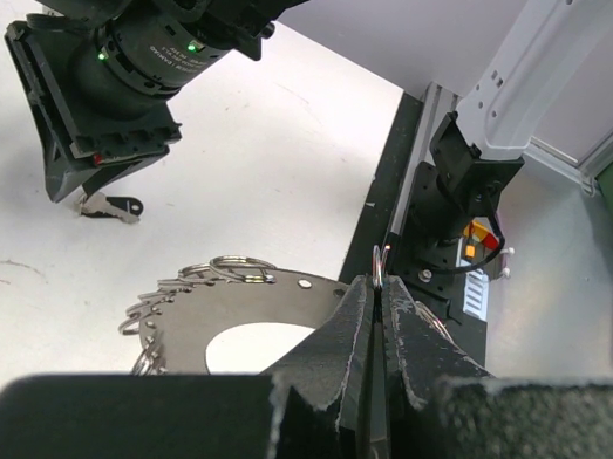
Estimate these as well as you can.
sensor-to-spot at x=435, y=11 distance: 68.7cm.
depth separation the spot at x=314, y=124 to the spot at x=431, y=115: 9.7cm.
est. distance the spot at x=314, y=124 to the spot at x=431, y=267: 22.1cm.
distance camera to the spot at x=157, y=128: 37.6cm.
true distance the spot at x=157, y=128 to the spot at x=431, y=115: 44.1cm.
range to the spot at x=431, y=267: 51.9cm.
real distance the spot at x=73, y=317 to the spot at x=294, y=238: 19.5cm.
